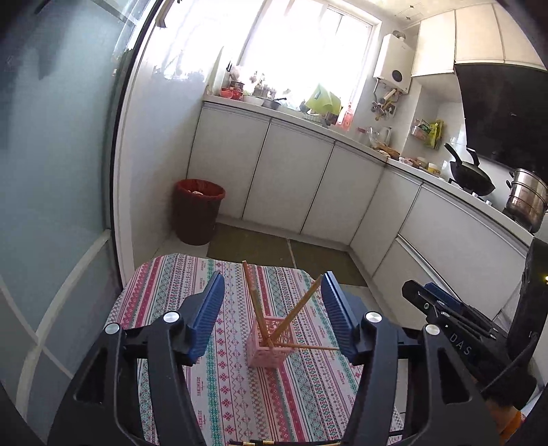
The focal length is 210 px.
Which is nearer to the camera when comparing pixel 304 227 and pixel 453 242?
pixel 453 242

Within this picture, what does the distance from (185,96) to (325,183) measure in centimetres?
93.6

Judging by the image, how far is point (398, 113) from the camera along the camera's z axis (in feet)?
4.837

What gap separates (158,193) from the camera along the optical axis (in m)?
0.774

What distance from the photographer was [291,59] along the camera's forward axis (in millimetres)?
1402

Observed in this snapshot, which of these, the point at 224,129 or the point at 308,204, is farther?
the point at 308,204

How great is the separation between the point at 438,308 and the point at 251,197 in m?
1.208

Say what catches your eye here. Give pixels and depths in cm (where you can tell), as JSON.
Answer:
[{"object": "small table", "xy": [164, 291], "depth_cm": 46.0}, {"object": "wok", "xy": [470, 177]}, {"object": "window", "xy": [304, 51]}, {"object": "pink holder", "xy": [270, 347], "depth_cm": 32.2}]

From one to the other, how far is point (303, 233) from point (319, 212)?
184 millimetres

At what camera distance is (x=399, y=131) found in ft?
4.792

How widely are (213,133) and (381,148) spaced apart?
3.959ft

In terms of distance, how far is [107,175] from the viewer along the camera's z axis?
26.2cm

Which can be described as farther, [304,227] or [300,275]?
[304,227]

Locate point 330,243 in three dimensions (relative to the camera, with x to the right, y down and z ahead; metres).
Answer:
(0.408, 0.136, 1.489)

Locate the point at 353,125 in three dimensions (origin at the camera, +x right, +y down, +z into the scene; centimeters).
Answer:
(69.3, -86.3, 161.0)

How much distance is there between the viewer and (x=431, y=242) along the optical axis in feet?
2.577

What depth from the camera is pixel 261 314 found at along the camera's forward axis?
1.174 ft

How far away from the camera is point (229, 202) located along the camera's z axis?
1.285 meters
